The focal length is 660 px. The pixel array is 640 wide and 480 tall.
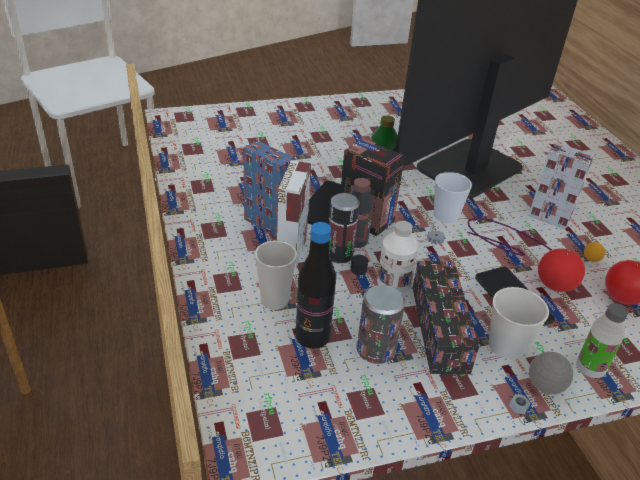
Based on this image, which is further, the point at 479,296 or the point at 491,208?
the point at 491,208

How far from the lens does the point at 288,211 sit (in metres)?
1.178

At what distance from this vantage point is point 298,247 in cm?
124.2

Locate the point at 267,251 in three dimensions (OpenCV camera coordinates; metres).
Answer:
(-0.091, 0.020, 1.155)

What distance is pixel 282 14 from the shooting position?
169.61 inches

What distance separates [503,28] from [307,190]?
539 millimetres

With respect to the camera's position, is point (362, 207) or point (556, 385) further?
point (362, 207)

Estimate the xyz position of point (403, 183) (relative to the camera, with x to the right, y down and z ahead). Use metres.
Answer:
(0.190, -0.128, 1.510)

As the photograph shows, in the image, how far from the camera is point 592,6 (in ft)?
5.781

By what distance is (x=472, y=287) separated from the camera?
1.249 meters

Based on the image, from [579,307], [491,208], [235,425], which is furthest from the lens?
[491,208]

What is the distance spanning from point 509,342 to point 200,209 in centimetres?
67.7

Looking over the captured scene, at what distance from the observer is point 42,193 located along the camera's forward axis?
2.358 meters

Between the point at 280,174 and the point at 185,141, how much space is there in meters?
0.456

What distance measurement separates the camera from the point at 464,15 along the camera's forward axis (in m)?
1.244

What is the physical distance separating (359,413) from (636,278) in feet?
1.871

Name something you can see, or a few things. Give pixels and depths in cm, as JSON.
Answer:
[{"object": "can", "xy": [380, 324], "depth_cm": 102.7}]

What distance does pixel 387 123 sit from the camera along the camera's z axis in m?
1.424
